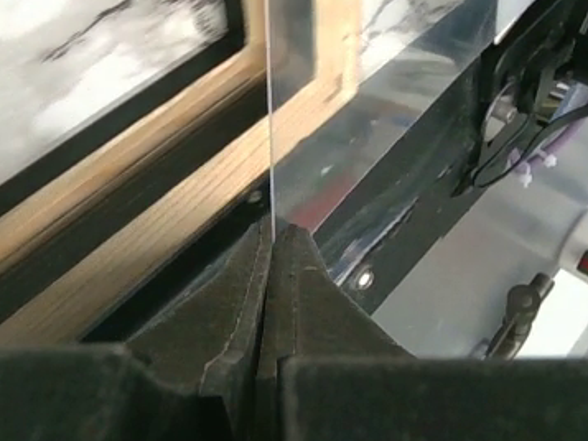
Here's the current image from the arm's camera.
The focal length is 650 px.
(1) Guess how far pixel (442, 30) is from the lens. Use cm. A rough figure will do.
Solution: 21
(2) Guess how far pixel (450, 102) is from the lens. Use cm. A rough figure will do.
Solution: 25
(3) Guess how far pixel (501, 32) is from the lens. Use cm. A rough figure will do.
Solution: 25
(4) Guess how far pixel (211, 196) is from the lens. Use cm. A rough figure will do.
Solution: 14
